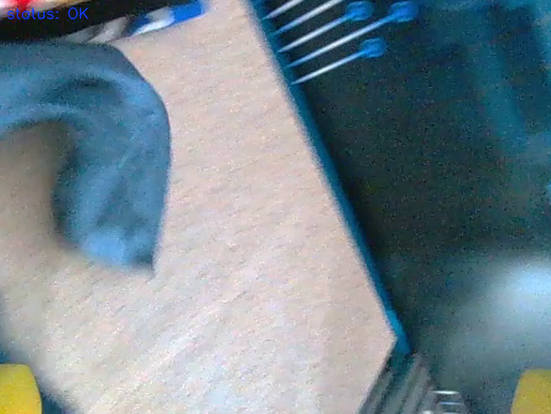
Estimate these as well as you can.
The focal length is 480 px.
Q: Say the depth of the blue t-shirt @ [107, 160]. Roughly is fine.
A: 287 millimetres
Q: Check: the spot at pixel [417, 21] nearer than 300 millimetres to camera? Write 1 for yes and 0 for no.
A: 0
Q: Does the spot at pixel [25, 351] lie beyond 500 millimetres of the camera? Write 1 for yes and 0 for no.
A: 0
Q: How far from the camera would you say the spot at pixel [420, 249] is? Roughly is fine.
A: 543 millimetres
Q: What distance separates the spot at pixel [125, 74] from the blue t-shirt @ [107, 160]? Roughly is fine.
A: 52 millimetres
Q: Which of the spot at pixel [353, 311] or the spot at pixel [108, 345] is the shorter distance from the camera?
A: the spot at pixel [108, 345]
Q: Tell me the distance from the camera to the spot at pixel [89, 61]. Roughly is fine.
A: 255 millimetres
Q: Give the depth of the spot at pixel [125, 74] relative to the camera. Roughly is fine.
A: 271 millimetres
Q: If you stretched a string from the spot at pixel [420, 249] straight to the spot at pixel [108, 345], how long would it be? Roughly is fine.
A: 363 millimetres
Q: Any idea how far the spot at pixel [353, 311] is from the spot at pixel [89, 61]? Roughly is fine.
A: 373 millimetres
